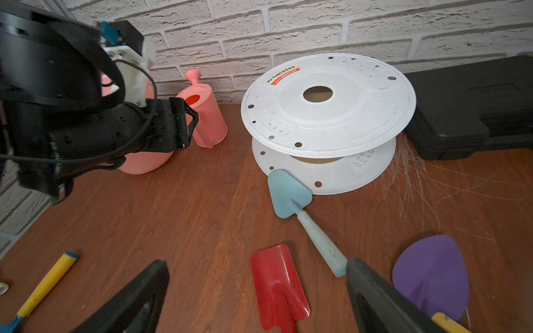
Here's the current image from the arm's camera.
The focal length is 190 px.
Prompt: how much to nudge the hand left or right for the pale teal trowel seen at x=291, y=197
Response: Right by 0.059 metres.

Prompt: For alignment with the red plastic spade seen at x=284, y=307, would you move the gripper left or right?
Response: Right.

Prompt: How far is the purple trowel seen at x=430, y=278 from the end of the gripper fingers?
Response: 0.277 metres.

Prompt: Where's the white plastic spool relative to the claw, left or right?
Response: Right.

Prompt: How far past the fingertips, in the pointing direction, is the pink watering can seen at x=210, y=133?
Response: 0.380 metres.

Prompt: How far ahead of the fingertips is the red plastic spade, measured along the gripper's pointing direction?
Response: 0.086 metres.

